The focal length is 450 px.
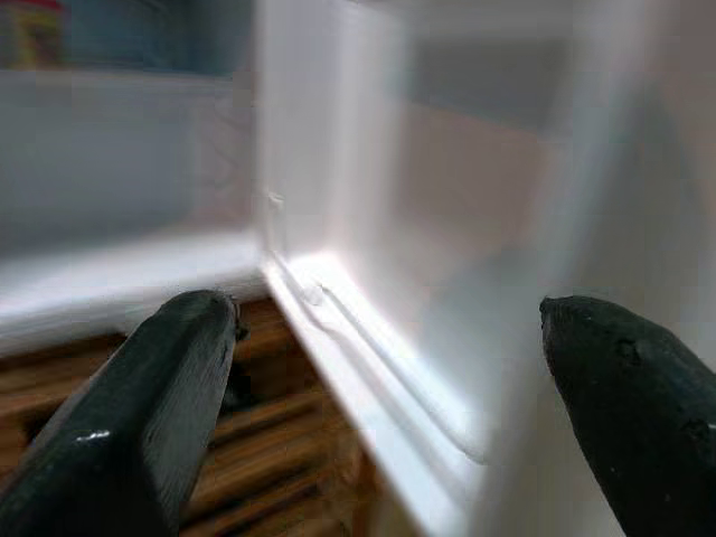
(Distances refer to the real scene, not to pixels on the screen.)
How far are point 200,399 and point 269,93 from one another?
14.11 inches

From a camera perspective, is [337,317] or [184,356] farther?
[337,317]

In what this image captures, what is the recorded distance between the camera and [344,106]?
40.0cm

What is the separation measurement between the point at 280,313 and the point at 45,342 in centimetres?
22.9

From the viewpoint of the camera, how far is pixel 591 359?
8.1 cm

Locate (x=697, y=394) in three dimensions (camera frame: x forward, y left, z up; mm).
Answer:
(62, -46, -18)

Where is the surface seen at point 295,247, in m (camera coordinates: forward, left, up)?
(0.459, 0.063, 0.016)

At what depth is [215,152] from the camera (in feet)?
2.056

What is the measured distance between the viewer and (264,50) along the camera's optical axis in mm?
381

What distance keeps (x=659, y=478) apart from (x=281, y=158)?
0.391 meters

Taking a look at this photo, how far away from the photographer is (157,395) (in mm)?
61

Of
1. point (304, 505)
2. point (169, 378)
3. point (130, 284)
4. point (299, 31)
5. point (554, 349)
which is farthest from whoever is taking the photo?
point (304, 505)

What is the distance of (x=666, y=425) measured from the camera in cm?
6.3

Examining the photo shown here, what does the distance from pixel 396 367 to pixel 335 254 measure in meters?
0.157

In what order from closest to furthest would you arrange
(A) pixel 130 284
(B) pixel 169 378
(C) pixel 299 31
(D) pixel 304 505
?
(B) pixel 169 378, (C) pixel 299 31, (A) pixel 130 284, (D) pixel 304 505

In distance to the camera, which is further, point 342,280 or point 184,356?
point 342,280

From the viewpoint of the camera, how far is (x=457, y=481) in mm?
255

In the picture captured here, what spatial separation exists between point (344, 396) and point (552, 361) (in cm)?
24.0

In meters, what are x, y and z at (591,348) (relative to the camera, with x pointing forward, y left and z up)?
(0.081, -0.042, -0.015)

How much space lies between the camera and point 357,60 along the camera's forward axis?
37.1 cm

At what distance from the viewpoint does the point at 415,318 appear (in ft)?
1.160

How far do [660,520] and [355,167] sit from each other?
0.362 metres
